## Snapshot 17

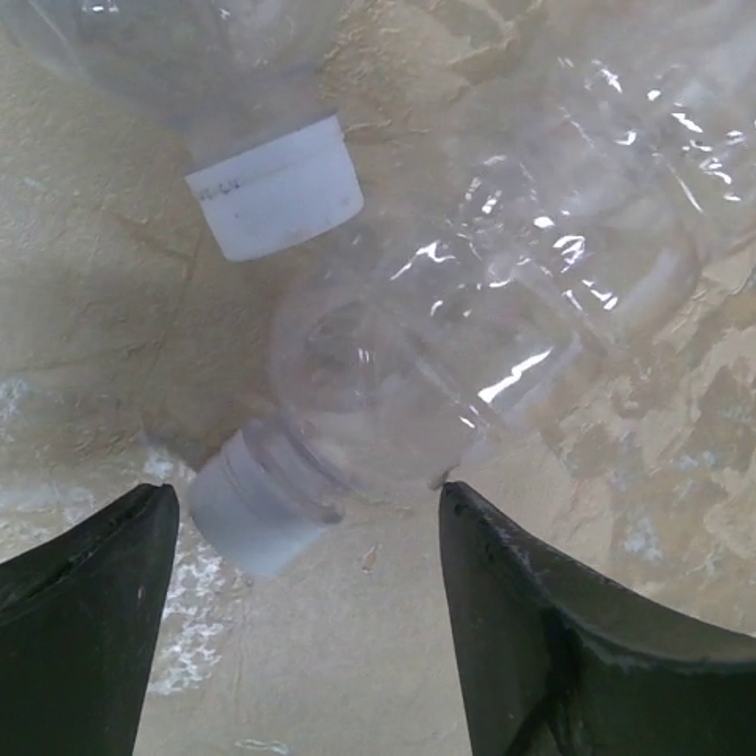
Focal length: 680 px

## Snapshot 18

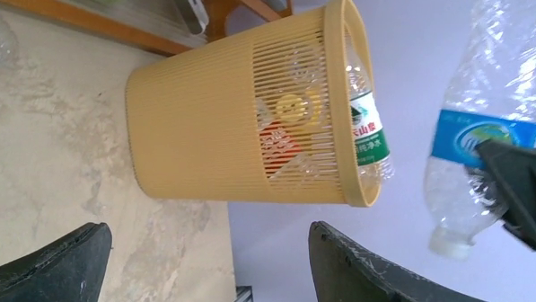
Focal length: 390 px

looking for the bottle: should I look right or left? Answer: right
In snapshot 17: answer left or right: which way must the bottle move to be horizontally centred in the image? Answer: left
